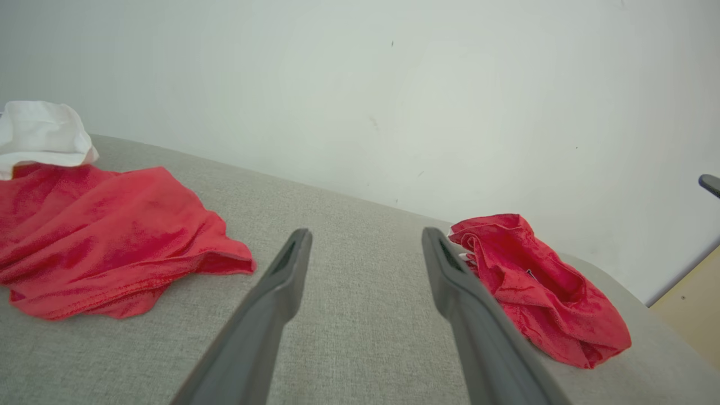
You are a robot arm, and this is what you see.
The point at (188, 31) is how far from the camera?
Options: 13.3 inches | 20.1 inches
20.1 inches
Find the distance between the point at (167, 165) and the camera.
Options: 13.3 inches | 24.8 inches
13.3 inches
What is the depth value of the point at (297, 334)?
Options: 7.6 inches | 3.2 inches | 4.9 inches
7.6 inches
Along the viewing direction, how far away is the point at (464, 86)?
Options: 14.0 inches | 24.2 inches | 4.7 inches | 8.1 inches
24.2 inches
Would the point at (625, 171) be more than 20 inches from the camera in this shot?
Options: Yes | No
Yes
